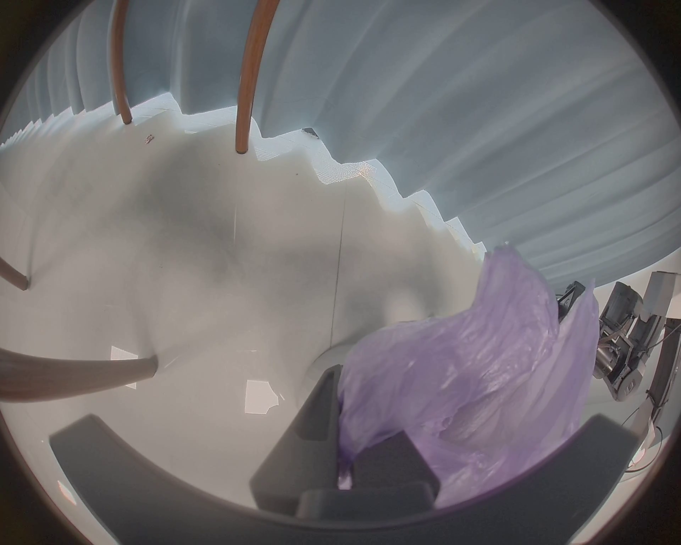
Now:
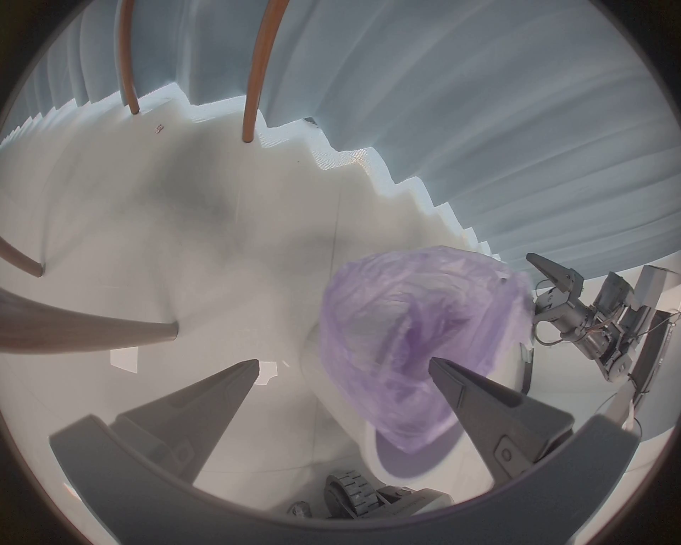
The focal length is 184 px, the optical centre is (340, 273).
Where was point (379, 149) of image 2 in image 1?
[384, 162]
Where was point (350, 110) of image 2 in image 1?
[353, 118]
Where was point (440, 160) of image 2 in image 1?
[448, 171]
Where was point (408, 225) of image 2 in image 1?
[417, 242]
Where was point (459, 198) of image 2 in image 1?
[470, 212]
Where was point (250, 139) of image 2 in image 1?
[244, 149]
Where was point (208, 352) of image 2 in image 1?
[193, 390]
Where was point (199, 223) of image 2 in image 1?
[186, 242]
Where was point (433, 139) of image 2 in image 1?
[442, 147]
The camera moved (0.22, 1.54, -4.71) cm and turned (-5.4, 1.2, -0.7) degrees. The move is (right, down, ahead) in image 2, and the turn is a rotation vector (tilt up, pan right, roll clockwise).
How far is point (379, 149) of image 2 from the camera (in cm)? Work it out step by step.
Match in image 1: (384, 162)
Lens distortion: too large to triangulate
Depth ≈ 48.0 cm
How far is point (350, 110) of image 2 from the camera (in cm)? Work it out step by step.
Match in image 1: (353, 118)
Lens distortion: too large to triangulate
Depth ≈ 31.9 cm
